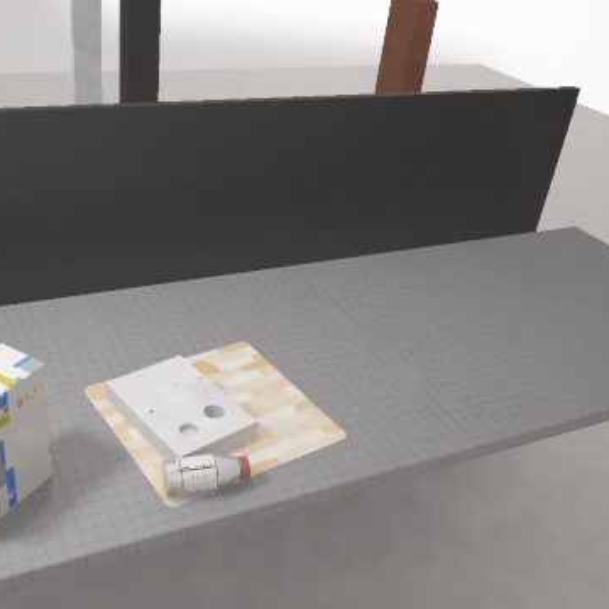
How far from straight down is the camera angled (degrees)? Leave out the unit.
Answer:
60
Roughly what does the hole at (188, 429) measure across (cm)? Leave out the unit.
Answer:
2.8
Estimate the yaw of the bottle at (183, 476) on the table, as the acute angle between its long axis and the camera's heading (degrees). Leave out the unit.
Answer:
66
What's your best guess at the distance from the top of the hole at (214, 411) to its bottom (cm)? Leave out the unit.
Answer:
2.0
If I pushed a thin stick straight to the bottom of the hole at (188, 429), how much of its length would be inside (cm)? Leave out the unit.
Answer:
1.1
